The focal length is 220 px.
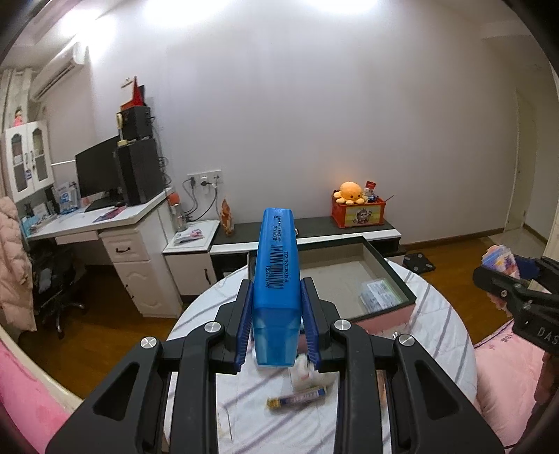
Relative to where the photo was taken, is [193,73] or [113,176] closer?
[193,73]

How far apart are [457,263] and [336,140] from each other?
4.953ft

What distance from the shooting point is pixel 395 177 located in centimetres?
138.9

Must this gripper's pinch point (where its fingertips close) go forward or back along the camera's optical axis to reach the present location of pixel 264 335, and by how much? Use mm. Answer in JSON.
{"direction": "back", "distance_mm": 32}

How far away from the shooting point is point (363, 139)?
50.09 inches

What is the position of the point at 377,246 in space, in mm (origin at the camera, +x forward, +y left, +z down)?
(1216, -636, 102)

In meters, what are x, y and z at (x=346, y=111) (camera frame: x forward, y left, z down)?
(1.189, -0.464, -0.769)

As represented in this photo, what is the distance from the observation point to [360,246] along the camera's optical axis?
491mm

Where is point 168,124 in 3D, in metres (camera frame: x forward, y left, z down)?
(1.171, 0.699, -0.699)

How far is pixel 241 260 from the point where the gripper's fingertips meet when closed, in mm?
1117

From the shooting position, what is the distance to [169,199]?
1267 millimetres

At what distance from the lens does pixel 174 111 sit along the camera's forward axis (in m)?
1.138

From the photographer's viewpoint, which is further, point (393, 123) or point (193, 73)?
point (393, 123)

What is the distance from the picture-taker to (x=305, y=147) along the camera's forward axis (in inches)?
50.95

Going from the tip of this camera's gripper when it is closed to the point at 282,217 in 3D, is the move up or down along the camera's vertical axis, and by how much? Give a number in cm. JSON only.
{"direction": "up", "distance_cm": 4.3}

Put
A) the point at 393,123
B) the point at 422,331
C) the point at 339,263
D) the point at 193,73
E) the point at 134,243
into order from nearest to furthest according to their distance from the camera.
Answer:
the point at 422,331 → the point at 339,263 → the point at 134,243 → the point at 193,73 → the point at 393,123

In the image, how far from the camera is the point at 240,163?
1.321 metres

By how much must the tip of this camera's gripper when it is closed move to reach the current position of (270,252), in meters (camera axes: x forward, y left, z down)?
(-0.011, 0.002, -0.022)

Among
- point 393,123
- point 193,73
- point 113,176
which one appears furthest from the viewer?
point 393,123

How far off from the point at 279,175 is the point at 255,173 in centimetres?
15.7

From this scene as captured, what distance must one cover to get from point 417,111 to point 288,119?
3.275 ft

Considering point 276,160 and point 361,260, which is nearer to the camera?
point 361,260

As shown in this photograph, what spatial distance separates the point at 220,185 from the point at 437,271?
178.4 centimetres

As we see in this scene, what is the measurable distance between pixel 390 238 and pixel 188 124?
57.06 inches

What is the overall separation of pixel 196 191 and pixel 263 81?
849 millimetres

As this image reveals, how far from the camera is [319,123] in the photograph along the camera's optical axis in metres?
1.226

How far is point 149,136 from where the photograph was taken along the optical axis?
1086mm
